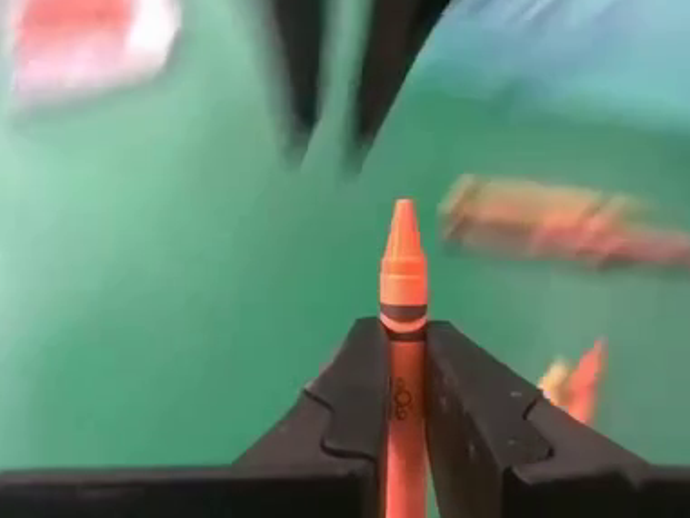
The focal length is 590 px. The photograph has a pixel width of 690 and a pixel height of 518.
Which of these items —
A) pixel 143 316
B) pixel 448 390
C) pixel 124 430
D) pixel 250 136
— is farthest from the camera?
pixel 250 136

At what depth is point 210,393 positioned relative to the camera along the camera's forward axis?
27.7 cm

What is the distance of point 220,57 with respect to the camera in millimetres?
391

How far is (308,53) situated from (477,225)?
14.1 cm

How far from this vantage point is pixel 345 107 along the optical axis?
0.352 meters

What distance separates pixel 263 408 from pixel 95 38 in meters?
0.304

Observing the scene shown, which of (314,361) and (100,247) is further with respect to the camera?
(100,247)

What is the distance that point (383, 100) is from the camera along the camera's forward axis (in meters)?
0.191

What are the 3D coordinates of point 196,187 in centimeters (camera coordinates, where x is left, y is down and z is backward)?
(8.6, -4.2, -34.0)

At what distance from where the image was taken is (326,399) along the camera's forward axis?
74mm

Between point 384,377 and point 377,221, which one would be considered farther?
point 377,221

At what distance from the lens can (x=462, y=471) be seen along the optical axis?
73 millimetres

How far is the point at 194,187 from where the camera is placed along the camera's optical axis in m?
0.340

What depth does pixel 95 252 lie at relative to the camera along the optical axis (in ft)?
1.073

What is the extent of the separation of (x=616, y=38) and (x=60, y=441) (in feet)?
1.102

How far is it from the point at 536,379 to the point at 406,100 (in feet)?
0.587

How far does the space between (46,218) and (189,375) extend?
0.142 m

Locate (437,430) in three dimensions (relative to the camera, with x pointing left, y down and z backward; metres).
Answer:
(-0.013, 0.025, -0.085)

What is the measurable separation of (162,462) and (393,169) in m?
0.188

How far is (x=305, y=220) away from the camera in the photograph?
1.041 ft

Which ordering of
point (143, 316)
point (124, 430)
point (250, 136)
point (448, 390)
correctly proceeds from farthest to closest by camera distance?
1. point (250, 136)
2. point (143, 316)
3. point (124, 430)
4. point (448, 390)

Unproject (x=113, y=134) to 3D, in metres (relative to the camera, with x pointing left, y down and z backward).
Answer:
(0.147, -0.079, -0.370)

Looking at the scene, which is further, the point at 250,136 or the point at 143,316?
the point at 250,136
